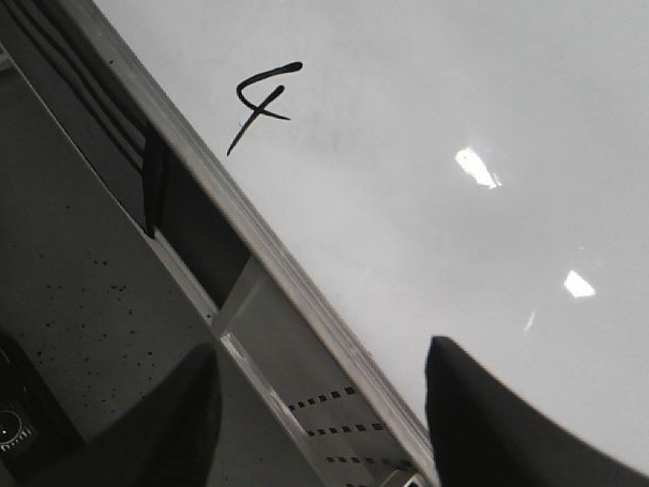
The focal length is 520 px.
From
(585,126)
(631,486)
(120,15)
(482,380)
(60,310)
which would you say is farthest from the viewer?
(60,310)

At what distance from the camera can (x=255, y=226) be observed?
1.058 feet

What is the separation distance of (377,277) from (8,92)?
3.894 ft

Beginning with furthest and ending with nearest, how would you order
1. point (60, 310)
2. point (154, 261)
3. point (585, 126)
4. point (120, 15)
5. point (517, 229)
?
point (154, 261), point (60, 310), point (120, 15), point (517, 229), point (585, 126)

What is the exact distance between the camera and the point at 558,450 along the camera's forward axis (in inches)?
2.86

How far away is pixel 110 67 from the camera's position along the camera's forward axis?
337 mm

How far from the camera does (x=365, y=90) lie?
0.932 ft

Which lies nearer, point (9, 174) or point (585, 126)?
point (585, 126)

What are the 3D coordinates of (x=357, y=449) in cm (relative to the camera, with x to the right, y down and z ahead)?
(3.4, 21.5, 55.4)

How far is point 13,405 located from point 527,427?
91.1 cm

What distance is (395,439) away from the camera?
0.308 m

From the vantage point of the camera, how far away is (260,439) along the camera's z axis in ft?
3.477

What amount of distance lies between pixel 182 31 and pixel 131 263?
889 millimetres

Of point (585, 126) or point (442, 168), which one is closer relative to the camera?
point (585, 126)

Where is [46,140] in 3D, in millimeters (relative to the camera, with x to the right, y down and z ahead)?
(-611, -226, 1165)

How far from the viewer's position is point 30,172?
1.133 meters

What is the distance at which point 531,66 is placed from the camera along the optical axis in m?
0.251

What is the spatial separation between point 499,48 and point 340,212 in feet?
0.387

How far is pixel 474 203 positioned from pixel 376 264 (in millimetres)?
65

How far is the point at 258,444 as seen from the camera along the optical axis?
1055mm

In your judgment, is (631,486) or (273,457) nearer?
(631,486)

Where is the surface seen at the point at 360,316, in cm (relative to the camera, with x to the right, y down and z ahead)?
(2.1, 4.3, 30.9)

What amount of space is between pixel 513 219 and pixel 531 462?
0.213 metres
